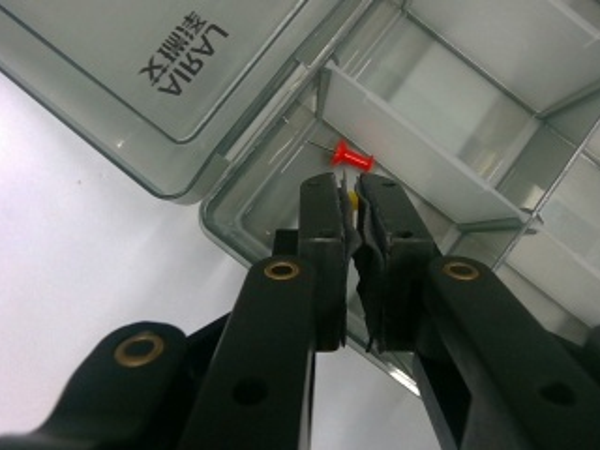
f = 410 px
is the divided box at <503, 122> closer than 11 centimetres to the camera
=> No
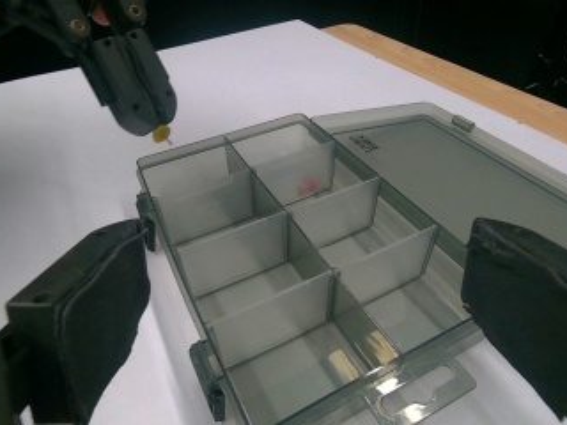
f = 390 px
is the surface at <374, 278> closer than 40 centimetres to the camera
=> Yes
